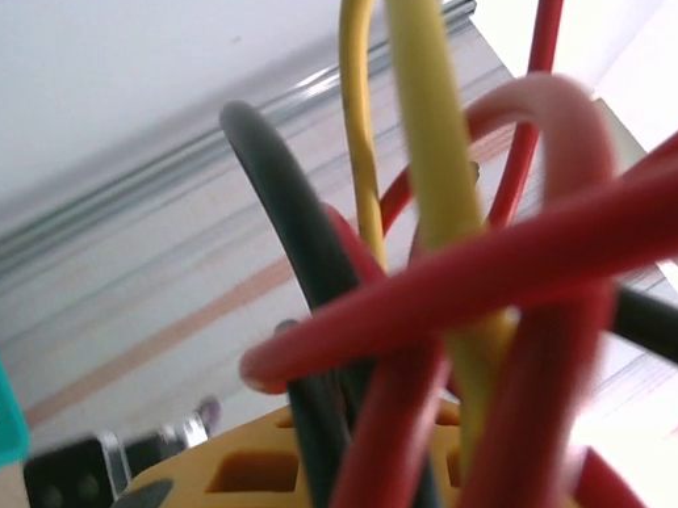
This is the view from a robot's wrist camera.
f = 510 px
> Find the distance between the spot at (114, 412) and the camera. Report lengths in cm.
76.5 cm
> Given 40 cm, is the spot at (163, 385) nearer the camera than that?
no
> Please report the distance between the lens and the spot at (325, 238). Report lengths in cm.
6.3 cm
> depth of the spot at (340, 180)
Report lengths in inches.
33.2 in
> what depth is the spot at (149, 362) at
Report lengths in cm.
78.1 cm
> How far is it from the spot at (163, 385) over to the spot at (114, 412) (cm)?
7.7 cm
